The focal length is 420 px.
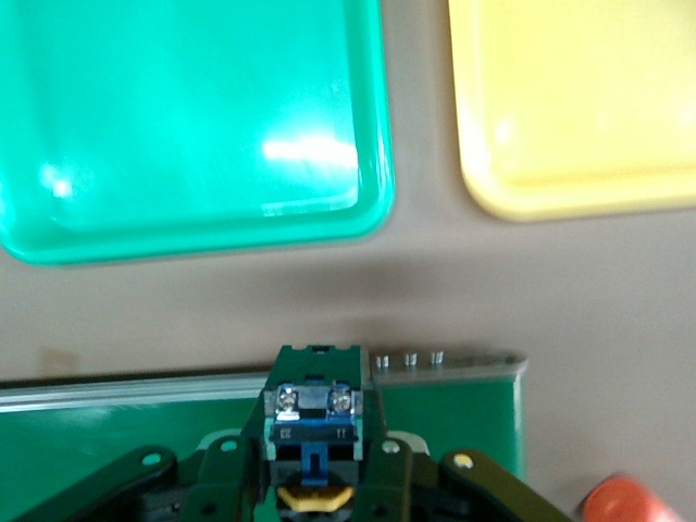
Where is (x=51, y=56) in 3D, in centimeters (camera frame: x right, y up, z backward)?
(-19.4, 13.4, -27.0)

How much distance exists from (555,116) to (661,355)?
0.173 m

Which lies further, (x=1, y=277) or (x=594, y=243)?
(x=1, y=277)

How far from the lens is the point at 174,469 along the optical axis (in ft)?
0.366

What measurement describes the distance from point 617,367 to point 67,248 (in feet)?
1.205

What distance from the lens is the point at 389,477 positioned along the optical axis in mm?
102

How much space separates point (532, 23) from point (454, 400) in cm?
22.9

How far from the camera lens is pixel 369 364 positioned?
244 mm

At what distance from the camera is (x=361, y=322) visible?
28.4 cm

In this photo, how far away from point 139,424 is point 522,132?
28.2 centimetres

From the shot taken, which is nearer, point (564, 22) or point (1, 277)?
point (564, 22)

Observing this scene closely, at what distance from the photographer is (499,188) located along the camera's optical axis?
0.243 m

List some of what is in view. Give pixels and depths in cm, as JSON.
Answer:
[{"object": "button", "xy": [311, 430], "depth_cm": 12.0}]

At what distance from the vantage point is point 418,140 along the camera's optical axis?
26.7cm

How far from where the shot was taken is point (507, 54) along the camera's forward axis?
258 millimetres

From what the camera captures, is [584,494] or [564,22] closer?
[564,22]

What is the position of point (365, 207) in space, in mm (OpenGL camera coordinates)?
(9, 34, -258)

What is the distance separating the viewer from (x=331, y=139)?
0.879ft
